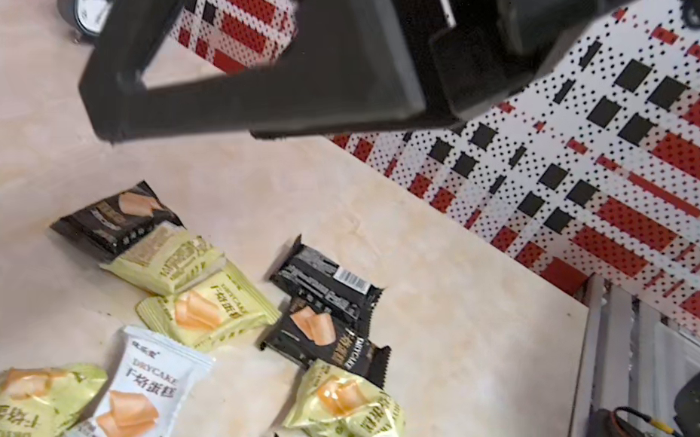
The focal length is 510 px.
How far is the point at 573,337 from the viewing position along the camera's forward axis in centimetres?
50.4

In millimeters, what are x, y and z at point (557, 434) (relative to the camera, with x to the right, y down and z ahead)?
(146, 149, 395)

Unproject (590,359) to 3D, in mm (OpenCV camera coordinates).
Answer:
(199, 118, 486)

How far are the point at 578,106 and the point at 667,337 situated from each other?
0.745 ft

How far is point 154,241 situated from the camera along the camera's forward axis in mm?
315

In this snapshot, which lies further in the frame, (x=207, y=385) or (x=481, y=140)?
(x=481, y=140)

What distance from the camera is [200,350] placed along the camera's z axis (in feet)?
0.97

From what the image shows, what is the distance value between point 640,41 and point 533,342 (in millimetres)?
264

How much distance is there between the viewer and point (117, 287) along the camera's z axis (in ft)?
1.02

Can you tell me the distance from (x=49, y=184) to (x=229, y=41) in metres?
0.38

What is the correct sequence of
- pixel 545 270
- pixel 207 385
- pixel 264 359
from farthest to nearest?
pixel 545 270, pixel 264 359, pixel 207 385

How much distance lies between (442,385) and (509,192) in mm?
293

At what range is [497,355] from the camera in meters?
0.43

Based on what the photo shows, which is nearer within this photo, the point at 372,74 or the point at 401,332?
the point at 372,74

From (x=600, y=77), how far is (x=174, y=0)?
1.708 ft

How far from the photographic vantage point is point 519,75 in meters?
0.14

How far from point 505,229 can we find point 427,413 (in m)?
0.32

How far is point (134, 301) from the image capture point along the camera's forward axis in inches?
12.15

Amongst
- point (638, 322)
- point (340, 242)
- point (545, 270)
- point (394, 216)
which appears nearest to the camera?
point (340, 242)

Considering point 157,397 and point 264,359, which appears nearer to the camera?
point 157,397

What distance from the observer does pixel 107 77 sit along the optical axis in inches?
4.65

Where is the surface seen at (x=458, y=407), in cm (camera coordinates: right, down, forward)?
(7.3, 12.6, 37.1)

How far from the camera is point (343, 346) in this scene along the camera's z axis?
34.0 cm
